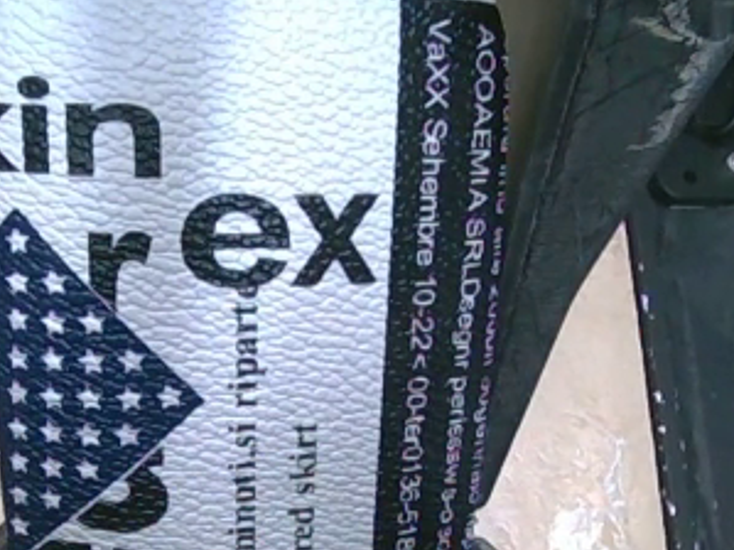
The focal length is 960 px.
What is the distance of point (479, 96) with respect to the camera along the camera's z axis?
10.8 cm

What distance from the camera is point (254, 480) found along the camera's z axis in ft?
0.36

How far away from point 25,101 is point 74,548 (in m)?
0.05

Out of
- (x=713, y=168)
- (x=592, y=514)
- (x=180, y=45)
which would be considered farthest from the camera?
(x=713, y=168)

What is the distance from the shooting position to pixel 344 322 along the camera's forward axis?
0.11 m

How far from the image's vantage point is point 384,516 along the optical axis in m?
0.12

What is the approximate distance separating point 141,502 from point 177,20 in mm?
53

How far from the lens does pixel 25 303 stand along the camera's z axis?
10.2cm

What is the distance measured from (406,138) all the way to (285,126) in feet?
0.04

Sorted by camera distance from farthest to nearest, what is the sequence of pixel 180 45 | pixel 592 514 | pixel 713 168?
pixel 713 168, pixel 592 514, pixel 180 45

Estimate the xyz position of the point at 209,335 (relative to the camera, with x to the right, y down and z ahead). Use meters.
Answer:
(-0.017, 0.007, 0.105)

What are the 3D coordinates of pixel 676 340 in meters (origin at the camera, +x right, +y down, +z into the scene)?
(0.134, 0.029, 0.424)

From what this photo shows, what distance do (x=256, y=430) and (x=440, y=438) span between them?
0.02m

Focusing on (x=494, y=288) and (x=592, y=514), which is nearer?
(x=494, y=288)

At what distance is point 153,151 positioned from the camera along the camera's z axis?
0.10 m

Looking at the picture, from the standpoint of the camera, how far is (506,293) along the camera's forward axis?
0.12 m

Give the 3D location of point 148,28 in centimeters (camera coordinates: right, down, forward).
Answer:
(-2.2, -2.5, 9.8)

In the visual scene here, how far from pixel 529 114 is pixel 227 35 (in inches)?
1.43

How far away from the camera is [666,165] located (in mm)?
444

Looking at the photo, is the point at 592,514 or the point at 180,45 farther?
the point at 592,514

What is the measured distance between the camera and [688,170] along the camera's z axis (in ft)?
1.46

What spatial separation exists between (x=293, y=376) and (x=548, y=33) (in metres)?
0.05

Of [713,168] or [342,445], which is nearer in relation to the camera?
[342,445]
